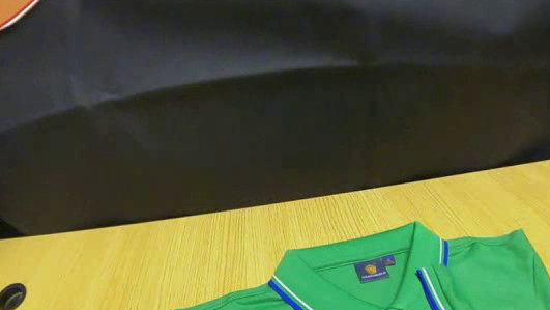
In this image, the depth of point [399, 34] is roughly 32 cm.
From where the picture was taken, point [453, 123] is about 37 cm away.
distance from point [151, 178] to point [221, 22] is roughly 21 cm
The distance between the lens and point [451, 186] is 38 cm.
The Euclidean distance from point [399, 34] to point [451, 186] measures 22 cm.
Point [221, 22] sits 31 cm from the camera.
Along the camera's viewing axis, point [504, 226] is 29 cm out.
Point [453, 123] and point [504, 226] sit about 16 cm from each other.
